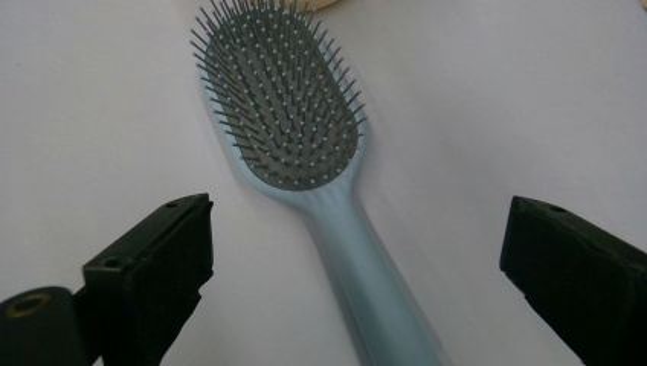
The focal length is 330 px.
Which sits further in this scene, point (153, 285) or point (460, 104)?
point (460, 104)

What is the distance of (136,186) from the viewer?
18.4cm

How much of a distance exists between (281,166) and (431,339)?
11.7 cm

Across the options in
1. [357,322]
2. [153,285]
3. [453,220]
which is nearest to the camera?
[153,285]

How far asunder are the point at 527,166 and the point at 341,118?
0.376 ft

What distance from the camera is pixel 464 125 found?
0.648 feet

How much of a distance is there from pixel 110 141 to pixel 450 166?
196 mm

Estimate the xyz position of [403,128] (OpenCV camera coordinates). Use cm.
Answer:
(4.7, -3.2, 19.6)

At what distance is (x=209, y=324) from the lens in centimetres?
17.0

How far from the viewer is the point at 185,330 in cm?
16.9

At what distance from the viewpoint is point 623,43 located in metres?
0.213

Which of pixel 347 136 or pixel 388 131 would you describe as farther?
pixel 388 131

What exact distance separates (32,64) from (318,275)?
21.0 cm

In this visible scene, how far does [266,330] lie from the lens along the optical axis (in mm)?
169

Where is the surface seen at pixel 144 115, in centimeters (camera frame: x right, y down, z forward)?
(-10.4, -4.0, 19.3)

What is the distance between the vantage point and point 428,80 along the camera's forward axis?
203mm

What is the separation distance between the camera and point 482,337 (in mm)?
171

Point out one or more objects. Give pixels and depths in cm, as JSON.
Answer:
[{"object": "hairbrush", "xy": [305, 153], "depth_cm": 16.8}]
